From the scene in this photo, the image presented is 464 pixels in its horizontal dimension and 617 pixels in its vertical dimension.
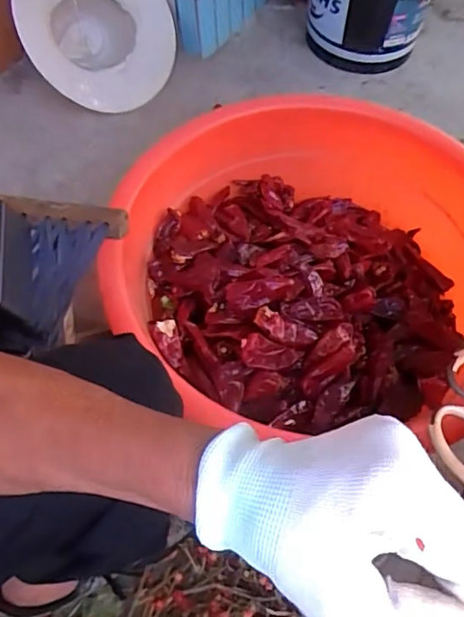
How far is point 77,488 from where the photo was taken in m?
0.29

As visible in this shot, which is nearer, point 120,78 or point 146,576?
point 146,576

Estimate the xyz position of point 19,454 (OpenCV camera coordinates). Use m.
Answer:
(-0.110, 0.076, 0.292)

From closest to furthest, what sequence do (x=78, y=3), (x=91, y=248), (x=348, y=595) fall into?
(x=348, y=595) → (x=91, y=248) → (x=78, y=3)

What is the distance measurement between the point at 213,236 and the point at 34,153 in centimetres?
46.9

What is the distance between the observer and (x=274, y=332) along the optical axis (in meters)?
0.69

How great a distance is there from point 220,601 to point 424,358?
41.3cm

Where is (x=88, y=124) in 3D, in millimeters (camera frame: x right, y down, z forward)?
(-301, -389, 1153)

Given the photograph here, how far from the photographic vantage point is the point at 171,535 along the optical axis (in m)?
0.70

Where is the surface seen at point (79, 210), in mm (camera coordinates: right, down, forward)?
(-168, -110, 609)

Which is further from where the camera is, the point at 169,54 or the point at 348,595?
the point at 169,54

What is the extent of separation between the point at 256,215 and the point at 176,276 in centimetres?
18.5

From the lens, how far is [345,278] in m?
0.77

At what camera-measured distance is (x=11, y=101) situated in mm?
1182

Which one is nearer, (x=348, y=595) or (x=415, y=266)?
(x=348, y=595)

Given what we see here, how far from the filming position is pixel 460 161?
2.504ft

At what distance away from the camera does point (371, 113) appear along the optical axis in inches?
32.61

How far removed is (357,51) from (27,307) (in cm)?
97.2

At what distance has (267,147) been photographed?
0.91 m

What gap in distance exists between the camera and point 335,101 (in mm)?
833

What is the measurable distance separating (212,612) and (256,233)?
0.53 metres

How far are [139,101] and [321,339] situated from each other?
74.4 centimetres

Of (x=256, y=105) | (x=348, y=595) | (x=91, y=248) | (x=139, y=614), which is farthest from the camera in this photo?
(x=256, y=105)
